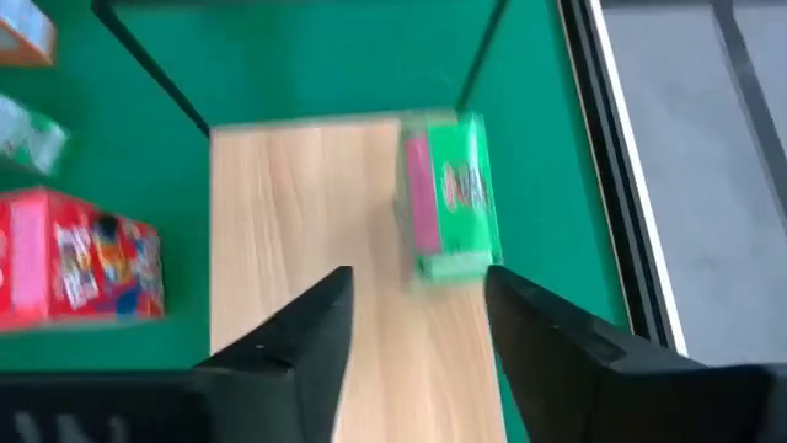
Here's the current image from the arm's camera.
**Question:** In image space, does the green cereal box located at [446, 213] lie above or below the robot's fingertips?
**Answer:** Above

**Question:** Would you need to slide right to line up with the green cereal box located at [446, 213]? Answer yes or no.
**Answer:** Yes

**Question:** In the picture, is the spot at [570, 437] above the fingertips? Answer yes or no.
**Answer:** No

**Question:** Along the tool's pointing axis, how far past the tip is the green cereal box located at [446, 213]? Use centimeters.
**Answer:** Around 6.7 centimeters

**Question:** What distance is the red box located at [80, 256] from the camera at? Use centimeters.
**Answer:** Around 23.7 centimeters

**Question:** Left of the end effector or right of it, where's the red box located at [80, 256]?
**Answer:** Left

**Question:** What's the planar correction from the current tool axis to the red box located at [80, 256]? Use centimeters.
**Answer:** Left by 19.5 centimeters, then down by 4.7 centimeters

